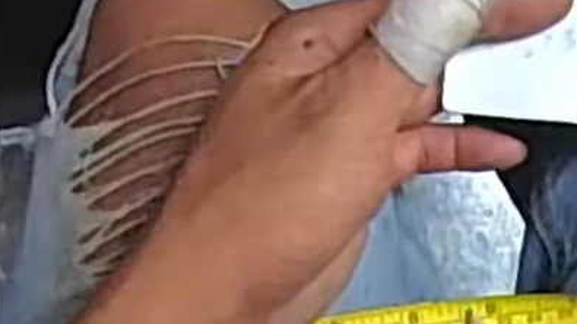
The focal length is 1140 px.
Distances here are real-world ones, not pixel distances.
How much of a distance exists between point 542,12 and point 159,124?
12.9 cm

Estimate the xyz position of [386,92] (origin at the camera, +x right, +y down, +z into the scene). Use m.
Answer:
(0.026, -0.018, 0.303)

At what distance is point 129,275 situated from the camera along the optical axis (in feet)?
1.015

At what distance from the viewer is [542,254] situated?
431 millimetres

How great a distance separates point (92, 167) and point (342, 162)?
11.1cm

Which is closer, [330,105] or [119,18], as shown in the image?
[330,105]

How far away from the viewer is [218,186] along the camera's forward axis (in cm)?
30.8

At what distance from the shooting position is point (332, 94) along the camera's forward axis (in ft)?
0.996

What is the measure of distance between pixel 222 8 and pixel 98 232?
0.093 m

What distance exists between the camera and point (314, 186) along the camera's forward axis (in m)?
0.302

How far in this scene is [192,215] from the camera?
0.310 m

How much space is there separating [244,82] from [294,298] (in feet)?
0.209

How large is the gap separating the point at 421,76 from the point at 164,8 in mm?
126

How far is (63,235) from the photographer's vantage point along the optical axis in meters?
0.381

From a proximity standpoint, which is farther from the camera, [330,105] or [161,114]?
[161,114]

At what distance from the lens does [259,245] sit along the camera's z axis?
305mm

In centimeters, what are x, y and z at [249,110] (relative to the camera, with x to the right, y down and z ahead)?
(-1.1, -1.4, 31.3)

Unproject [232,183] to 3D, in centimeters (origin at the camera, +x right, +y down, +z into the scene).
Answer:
(-1.5, 0.6, 30.5)

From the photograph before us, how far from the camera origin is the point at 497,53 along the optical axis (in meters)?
0.368
